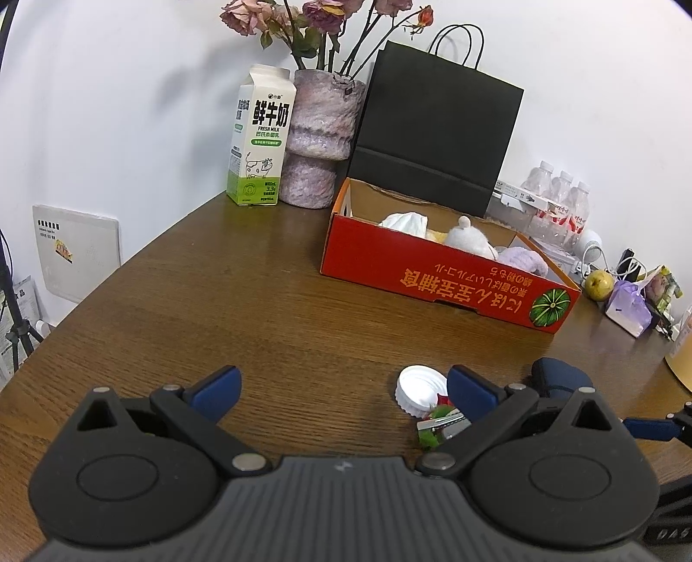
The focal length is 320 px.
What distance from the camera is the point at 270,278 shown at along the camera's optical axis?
1.062ft

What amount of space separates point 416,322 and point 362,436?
15.4 centimetres

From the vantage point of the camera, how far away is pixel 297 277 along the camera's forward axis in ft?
1.112

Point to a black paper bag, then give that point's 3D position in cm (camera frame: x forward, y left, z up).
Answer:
(437,142), at (48.4, -15.7, 24.4)

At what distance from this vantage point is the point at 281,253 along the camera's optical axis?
377 mm

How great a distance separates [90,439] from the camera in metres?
0.053

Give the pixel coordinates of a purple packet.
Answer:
(627, 304)

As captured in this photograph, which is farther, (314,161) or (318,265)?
(314,161)

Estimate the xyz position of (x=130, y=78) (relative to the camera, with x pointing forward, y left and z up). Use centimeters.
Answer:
(50.8, 49.9, 49.0)

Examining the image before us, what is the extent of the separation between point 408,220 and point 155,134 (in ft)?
1.992

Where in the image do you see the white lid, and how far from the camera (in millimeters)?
(421, 387), 211 millimeters

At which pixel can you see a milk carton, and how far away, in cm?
(261, 138), 44.8 cm

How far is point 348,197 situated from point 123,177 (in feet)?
1.938

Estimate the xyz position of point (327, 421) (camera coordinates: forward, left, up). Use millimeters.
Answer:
(191, 10, -84)

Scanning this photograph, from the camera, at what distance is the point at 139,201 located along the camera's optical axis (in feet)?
2.166

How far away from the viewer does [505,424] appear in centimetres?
7.2

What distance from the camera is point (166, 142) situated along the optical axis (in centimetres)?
59.4

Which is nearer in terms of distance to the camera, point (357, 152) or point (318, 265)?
point (318, 265)

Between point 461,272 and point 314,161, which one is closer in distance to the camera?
point 461,272

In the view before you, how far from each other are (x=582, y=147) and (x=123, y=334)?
88.3 centimetres

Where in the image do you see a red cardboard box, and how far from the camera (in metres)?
(437, 277), 0.338 metres

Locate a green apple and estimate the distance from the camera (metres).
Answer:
(600,286), 0.523 metres

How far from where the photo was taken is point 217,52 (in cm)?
49.8
